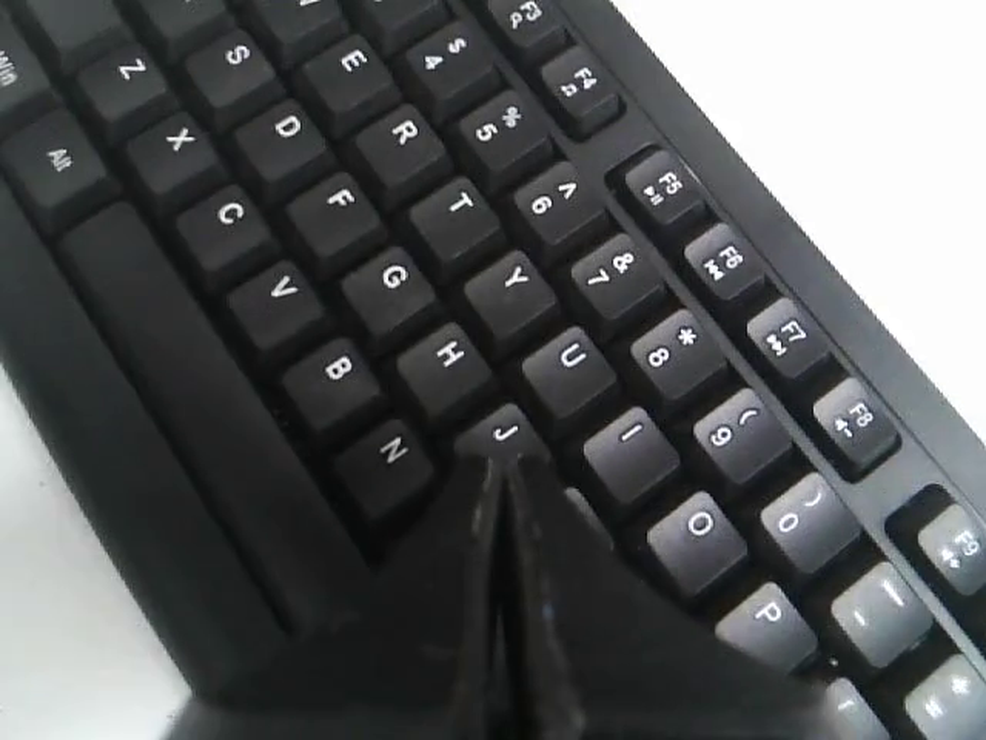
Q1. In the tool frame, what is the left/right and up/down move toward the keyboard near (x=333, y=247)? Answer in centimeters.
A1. The sideways and vertical offset from the gripper's axis to the keyboard near (x=333, y=247) is 3.2cm to the left and 3.9cm up.

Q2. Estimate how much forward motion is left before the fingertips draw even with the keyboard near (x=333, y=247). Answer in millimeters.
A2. 45mm ahead.

